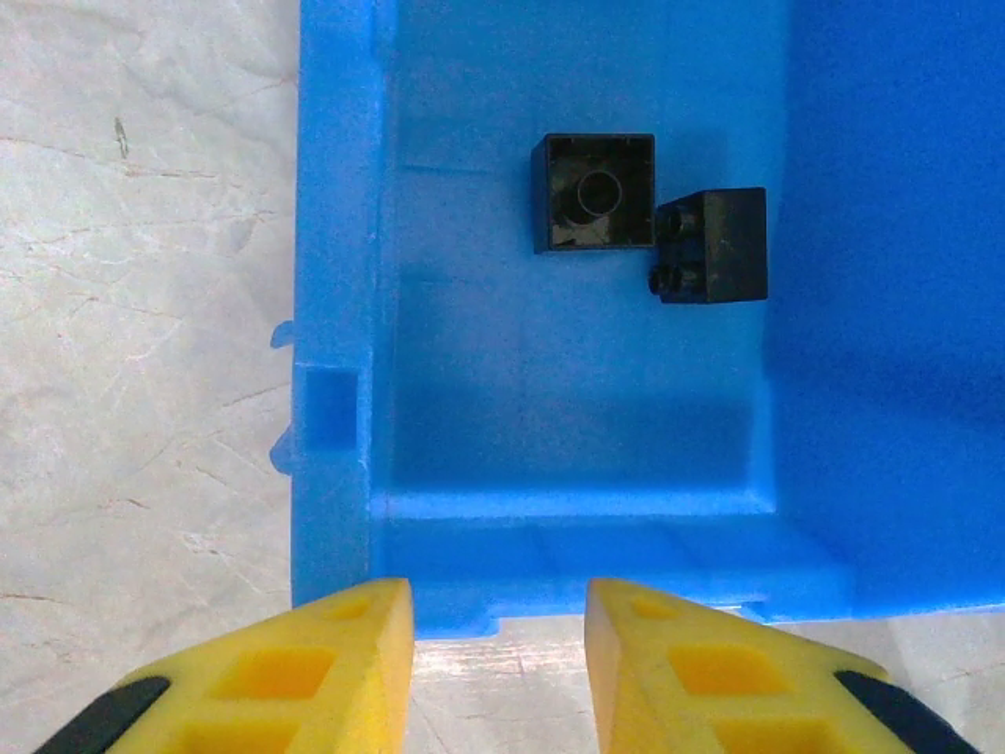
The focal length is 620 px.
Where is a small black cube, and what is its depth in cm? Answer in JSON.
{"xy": [594, 179], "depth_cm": 17.6}
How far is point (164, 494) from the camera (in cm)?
18.8
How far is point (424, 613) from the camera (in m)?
0.148
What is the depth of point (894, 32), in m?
0.163
